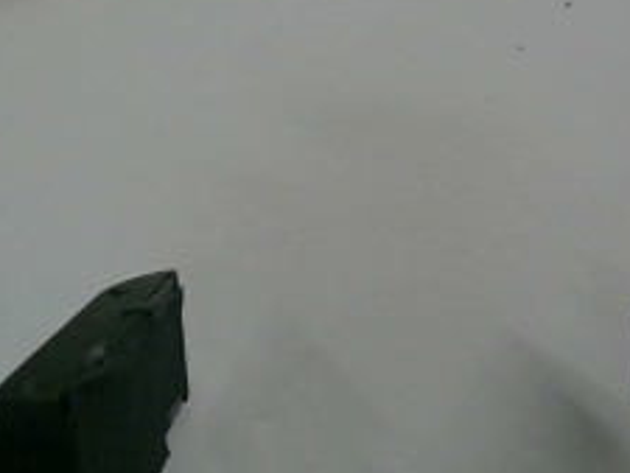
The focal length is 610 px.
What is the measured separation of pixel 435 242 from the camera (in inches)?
5.20

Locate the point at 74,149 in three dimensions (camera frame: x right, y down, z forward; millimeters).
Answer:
(-56, -20, 148)

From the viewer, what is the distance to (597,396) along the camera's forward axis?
113 mm

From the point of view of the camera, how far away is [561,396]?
0.372 ft

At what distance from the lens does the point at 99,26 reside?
0.558 feet

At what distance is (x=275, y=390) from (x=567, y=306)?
0.06 meters

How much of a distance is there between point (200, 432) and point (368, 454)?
0.102 ft

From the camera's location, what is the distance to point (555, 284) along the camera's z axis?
12.6cm

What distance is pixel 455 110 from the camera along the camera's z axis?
0.15 m

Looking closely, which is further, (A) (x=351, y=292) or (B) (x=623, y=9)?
(B) (x=623, y=9)

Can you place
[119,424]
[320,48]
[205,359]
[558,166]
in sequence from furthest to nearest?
[320,48]
[558,166]
[205,359]
[119,424]

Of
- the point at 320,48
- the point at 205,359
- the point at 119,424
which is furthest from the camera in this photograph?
the point at 320,48

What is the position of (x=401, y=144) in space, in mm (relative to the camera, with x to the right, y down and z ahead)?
(21, -22, 147)

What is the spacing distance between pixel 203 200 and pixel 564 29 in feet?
0.36

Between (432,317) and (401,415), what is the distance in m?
0.02

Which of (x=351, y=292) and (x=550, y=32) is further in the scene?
(x=550, y=32)

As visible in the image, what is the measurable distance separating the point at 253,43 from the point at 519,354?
10.5 cm

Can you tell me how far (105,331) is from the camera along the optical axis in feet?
0.25

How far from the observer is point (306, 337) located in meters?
0.12

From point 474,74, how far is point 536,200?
41 mm

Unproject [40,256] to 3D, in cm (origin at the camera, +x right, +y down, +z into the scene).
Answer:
(-5.8, 0.4, 13.3)

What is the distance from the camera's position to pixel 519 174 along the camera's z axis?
5.56 inches

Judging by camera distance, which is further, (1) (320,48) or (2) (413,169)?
(1) (320,48)
